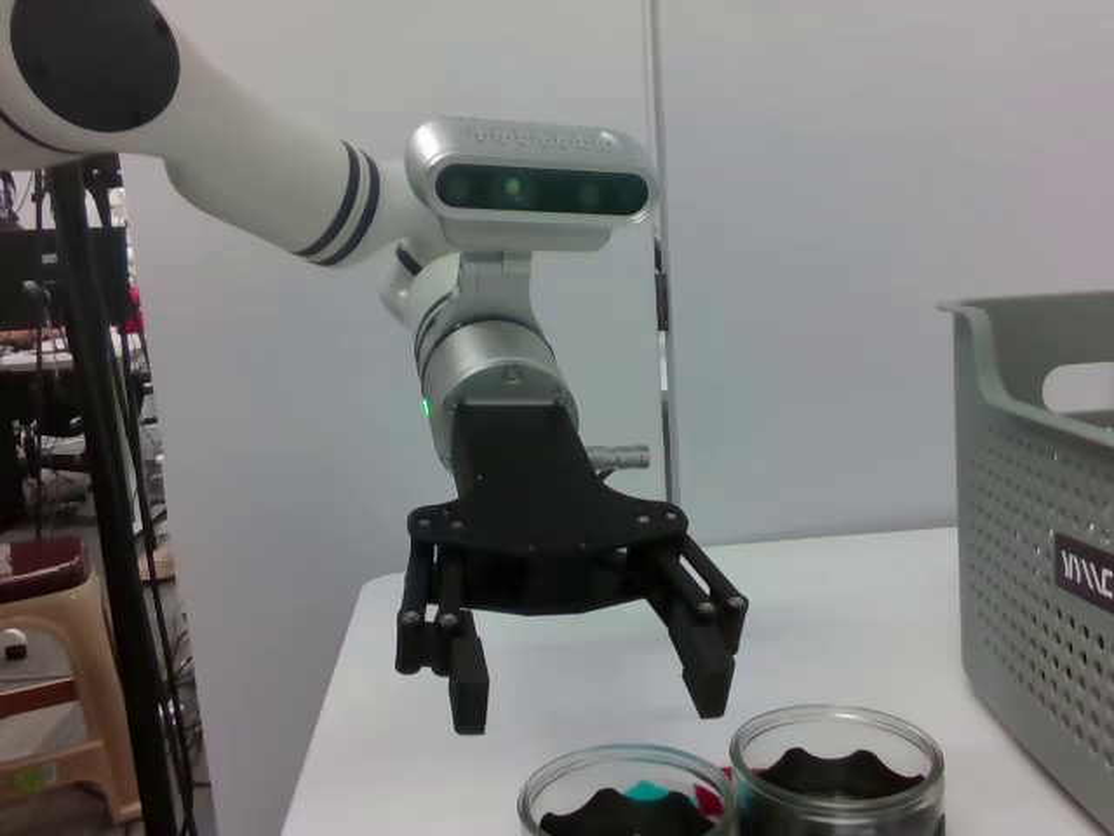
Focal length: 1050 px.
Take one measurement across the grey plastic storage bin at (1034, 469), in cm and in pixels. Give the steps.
Real size ≈ 22.4 cm
Opposite edges: (1028, 298), (1028, 748)
Apparent size = 748 − 298 = 450 px
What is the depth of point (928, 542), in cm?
79.8
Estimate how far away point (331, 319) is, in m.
0.799
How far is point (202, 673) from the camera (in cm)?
86.9
